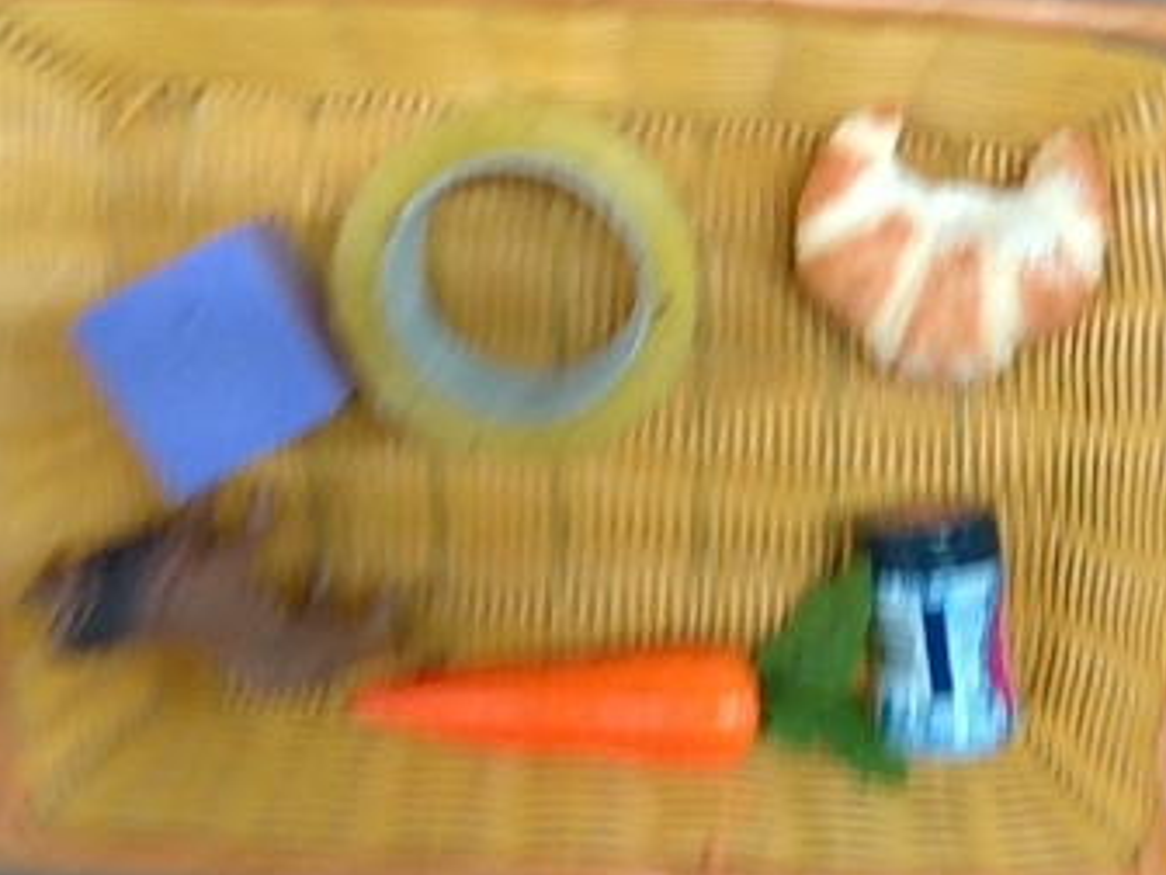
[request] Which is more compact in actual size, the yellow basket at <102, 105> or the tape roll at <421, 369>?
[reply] the tape roll
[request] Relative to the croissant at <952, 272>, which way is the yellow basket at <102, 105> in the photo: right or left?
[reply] left
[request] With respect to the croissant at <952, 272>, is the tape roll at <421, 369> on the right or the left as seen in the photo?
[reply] left
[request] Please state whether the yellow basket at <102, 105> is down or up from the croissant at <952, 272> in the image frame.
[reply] up
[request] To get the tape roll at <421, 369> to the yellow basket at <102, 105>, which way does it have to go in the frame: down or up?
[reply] up
